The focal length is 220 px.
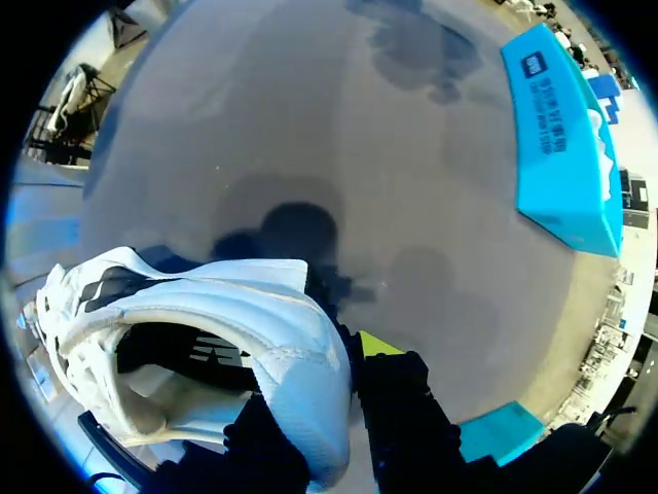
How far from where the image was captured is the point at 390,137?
190mm

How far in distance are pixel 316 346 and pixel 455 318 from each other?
0.734 ft

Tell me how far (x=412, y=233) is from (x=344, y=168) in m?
0.091

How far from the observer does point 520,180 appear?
21.7cm

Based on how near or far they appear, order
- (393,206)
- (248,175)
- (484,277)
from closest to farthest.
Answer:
1. (248,175)
2. (393,206)
3. (484,277)

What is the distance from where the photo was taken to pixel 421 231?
0.209 metres

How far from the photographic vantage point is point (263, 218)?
0.184 m

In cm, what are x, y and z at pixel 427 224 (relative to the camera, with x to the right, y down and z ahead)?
(8.6, -2.9, 20.9)

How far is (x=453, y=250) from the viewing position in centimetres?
21.9

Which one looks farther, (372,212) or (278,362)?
(372,212)

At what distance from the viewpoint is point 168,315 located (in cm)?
6.7

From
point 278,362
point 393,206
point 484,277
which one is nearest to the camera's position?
point 278,362

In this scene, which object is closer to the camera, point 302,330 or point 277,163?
point 302,330

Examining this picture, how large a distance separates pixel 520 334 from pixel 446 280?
0.240 metres

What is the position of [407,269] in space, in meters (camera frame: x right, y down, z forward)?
(0.065, 0.016, 0.213)

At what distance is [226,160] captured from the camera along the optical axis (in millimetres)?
170

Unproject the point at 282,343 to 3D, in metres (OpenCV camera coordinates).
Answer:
(-0.021, 0.031, 0.068)

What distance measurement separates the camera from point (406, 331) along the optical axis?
22.5 centimetres

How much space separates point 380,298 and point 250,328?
0.162 m

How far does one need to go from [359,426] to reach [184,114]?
18.05 inches

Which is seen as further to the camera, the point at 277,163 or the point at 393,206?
the point at 393,206

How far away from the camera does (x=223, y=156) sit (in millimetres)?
169

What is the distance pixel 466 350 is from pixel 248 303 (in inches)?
11.63
